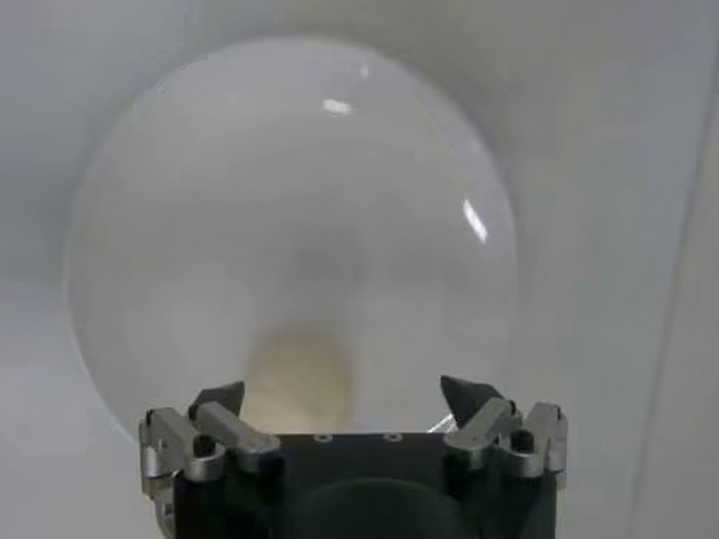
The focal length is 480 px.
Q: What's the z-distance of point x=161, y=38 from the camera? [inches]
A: 12.2 inches
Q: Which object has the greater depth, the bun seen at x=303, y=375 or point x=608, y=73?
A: point x=608, y=73
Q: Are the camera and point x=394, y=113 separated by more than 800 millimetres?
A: no
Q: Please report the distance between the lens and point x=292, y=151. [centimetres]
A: 33.1 centimetres
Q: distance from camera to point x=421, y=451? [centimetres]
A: 15.6 centimetres
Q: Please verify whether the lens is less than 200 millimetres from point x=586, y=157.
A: no
